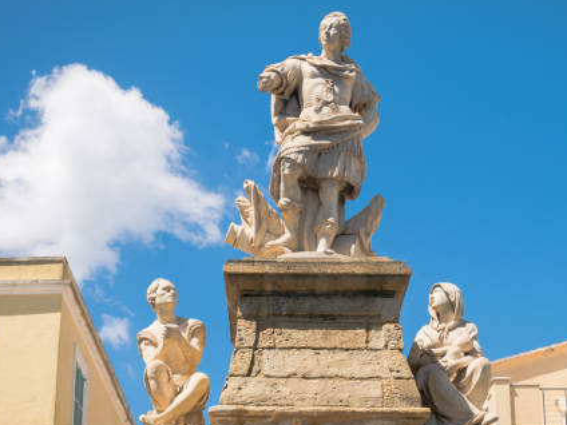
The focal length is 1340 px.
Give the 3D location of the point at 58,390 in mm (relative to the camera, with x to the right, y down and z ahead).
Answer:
(-3645, 2890, 21802)

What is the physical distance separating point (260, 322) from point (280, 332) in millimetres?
195

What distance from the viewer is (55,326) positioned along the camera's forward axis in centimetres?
2198

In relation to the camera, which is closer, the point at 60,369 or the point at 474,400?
the point at 474,400

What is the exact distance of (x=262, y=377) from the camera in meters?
11.0

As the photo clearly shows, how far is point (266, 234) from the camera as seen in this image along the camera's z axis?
12066 mm

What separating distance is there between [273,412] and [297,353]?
636mm

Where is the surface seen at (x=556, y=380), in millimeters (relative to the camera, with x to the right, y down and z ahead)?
(6324, 3882, 30763)

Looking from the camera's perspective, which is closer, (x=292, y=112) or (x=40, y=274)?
(x=292, y=112)

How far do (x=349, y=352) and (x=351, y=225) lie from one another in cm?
145

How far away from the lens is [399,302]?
37.5 feet

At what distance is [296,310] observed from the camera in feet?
37.2

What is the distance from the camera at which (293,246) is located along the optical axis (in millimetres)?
11978

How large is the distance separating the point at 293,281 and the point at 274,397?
105 centimetres

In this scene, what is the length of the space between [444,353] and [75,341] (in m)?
13.0

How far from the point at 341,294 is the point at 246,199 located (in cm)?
139

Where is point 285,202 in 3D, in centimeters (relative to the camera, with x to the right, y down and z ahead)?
(2, -9, 1202)

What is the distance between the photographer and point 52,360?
21751 millimetres

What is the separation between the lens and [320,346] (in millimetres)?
11182

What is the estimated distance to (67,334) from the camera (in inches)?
890
